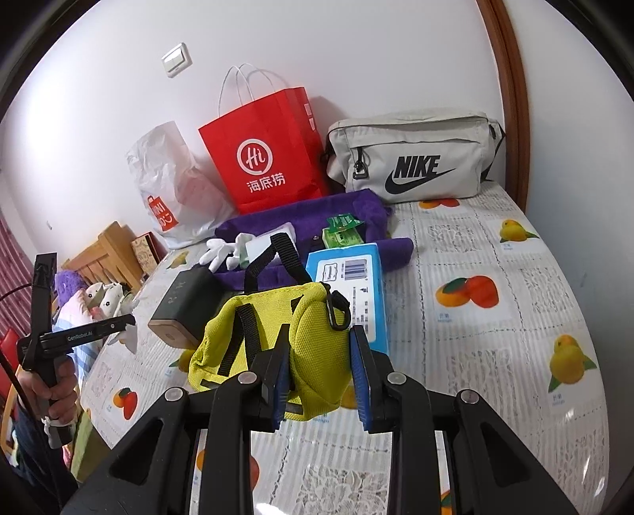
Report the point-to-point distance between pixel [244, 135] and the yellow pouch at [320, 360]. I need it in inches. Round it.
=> Around 19 inches.
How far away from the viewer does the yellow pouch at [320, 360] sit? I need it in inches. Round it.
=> I'd estimate 4 inches.
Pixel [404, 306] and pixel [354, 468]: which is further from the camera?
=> I'd go with pixel [404, 306].
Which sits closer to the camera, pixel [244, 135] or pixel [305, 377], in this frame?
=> Should be pixel [305, 377].
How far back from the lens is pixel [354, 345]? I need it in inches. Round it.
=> Around 4 inches.
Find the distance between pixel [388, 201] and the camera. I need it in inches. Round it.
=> Around 18 inches.
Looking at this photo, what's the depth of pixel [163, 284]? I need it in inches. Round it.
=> Around 20 inches.
